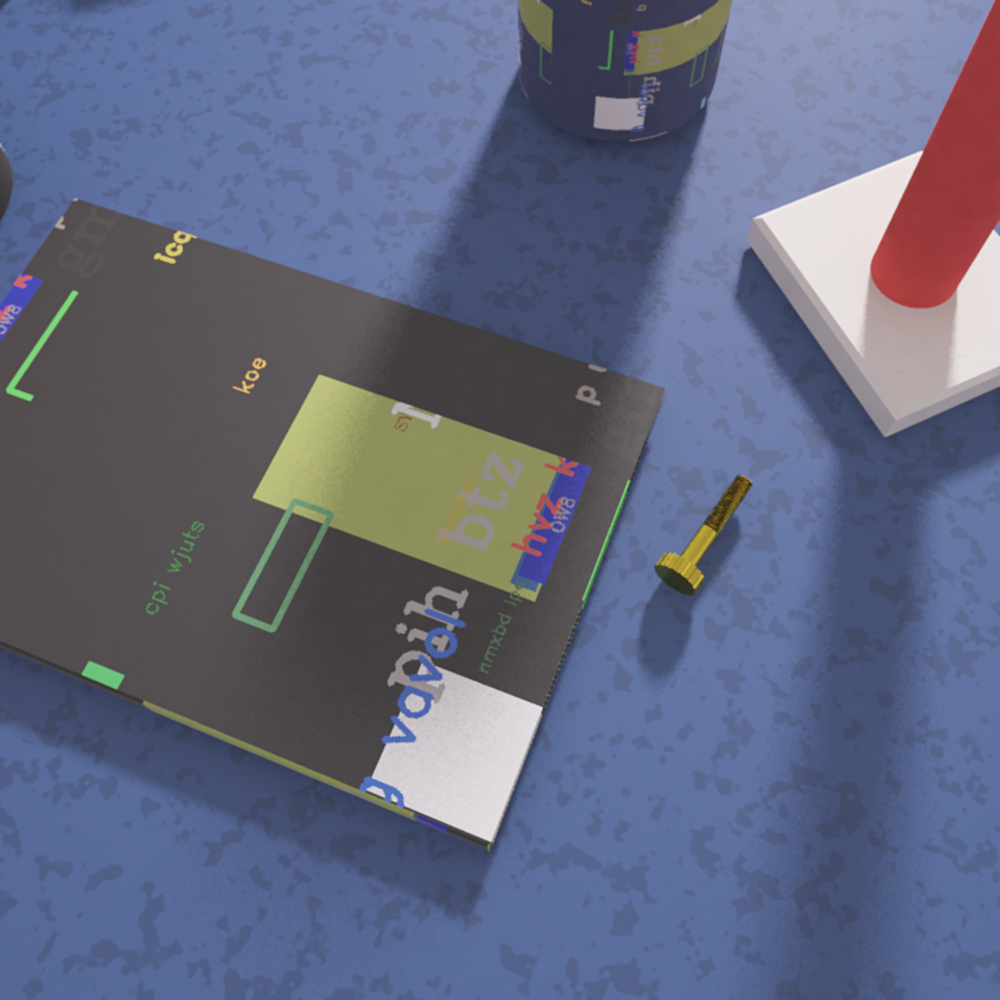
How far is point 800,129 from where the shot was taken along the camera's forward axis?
38.6 centimetres

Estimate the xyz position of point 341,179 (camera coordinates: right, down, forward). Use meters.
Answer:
(-0.058, -0.117, 0.382)

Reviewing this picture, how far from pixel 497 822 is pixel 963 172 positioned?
21.5cm

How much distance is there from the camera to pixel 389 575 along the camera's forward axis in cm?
30.8

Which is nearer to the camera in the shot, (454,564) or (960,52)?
(454,564)

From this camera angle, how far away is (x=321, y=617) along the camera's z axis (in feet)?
0.994

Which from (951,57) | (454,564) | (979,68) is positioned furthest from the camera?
(951,57)

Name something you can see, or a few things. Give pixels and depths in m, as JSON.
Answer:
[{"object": "bolt", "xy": [685, 565], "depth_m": 0.301}]

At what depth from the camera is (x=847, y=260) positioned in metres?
0.343

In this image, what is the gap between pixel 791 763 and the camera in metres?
0.291

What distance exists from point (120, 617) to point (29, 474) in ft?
0.193

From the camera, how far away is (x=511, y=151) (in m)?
0.386

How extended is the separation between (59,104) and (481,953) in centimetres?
34.2

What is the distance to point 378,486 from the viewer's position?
0.320m

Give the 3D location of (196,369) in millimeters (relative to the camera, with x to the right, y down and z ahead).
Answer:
(-99, -42, 339)

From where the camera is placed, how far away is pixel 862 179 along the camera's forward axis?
35.7 centimetres

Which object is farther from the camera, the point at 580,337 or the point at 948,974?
the point at 580,337

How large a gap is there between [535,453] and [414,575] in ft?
0.177
